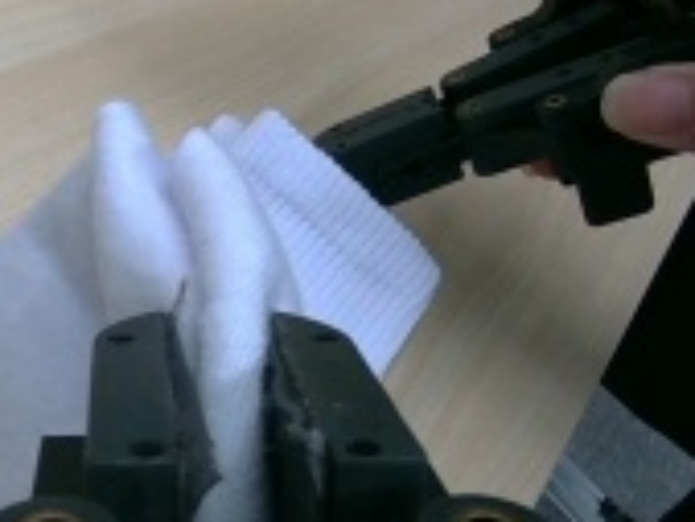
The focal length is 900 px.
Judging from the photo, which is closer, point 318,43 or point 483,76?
point 483,76

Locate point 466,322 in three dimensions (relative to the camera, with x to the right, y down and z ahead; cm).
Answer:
(3.7, 2.1, 30.8)

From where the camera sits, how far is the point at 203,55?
301 mm

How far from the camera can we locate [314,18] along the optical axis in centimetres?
36.0

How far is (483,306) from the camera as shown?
32.0 centimetres

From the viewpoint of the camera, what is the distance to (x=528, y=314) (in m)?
0.334

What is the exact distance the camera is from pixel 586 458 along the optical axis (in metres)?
1.286

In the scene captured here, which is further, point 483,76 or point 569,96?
point 483,76

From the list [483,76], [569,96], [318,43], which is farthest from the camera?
[318,43]

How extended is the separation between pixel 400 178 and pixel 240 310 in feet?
0.550

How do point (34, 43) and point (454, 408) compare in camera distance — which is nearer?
point (34, 43)

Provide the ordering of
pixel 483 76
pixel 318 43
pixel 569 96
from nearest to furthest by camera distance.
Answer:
pixel 569 96
pixel 483 76
pixel 318 43

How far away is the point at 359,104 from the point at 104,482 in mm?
284

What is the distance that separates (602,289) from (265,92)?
0.520ft

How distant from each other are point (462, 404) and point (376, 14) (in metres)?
0.186

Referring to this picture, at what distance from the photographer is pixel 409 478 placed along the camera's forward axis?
0.076 meters

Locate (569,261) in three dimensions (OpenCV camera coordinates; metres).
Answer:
(0.083, 0.001, 0.374)

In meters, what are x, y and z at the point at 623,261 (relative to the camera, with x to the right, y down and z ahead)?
(0.110, 0.001, 0.402)

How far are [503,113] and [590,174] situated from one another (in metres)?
0.027

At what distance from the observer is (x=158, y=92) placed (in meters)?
0.274

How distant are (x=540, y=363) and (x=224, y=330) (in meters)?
0.239

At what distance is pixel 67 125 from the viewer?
241mm

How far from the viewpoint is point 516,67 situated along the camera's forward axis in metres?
0.265
